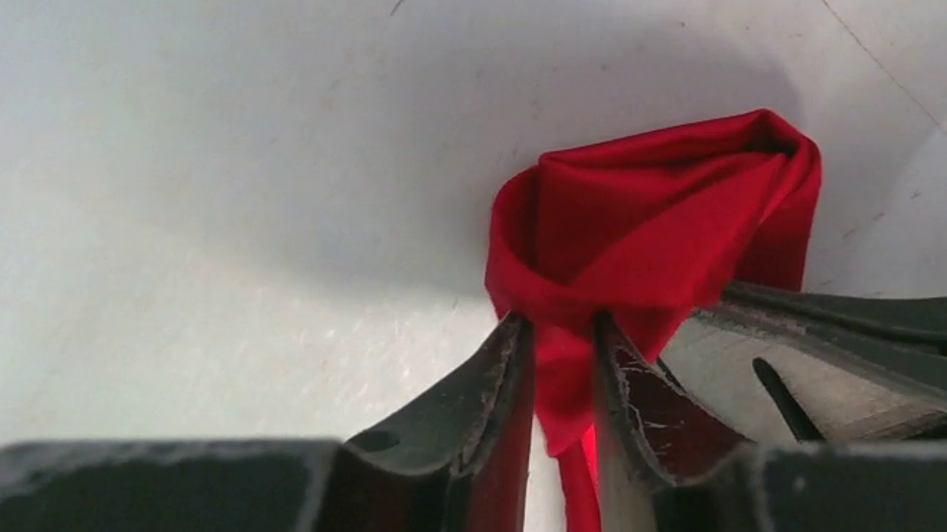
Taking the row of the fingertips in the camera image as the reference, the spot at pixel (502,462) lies below it.
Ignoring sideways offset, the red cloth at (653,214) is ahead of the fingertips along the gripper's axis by 1.6cm.
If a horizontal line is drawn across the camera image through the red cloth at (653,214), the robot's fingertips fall below it.
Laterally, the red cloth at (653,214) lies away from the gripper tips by 2.1cm right.
